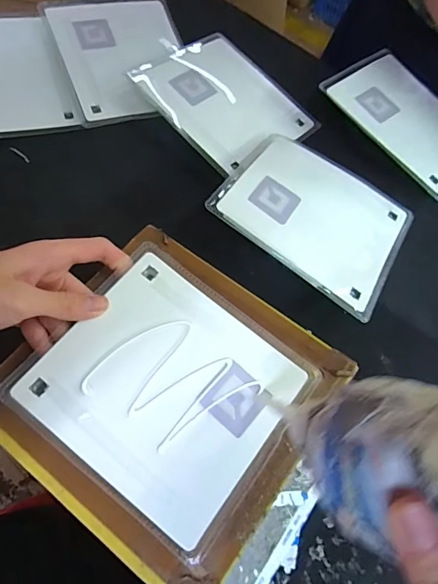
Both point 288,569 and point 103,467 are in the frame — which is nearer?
point 103,467

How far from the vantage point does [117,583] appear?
1.313 ft

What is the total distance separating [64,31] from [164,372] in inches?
16.44

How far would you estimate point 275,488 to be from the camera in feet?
0.890

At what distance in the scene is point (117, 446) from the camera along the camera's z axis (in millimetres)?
272

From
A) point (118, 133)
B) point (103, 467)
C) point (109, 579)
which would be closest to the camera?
point (103, 467)

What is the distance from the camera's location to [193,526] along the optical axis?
25.8 cm

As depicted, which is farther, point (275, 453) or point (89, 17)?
point (89, 17)

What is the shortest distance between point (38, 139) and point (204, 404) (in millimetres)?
361

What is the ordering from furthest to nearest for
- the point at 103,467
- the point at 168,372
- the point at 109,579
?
the point at 109,579, the point at 168,372, the point at 103,467

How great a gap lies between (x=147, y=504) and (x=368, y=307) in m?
0.240

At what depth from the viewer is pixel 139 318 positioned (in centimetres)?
30.8

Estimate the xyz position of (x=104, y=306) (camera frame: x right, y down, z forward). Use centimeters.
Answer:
(-8.4, 1.1, 30.5)

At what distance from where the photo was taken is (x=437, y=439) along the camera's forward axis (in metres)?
0.138

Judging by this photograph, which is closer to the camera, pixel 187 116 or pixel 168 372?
pixel 168 372

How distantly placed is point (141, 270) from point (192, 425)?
12.4 centimetres

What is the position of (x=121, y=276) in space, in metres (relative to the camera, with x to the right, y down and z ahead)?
(-0.075, -0.011, 0.320)

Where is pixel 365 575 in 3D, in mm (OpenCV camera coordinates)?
(107, 207, 299)

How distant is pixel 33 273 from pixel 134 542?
0.187 metres

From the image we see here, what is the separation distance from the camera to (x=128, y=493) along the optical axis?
261 mm

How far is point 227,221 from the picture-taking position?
0.360 m

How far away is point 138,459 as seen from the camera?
0.270 m

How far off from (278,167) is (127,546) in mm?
337
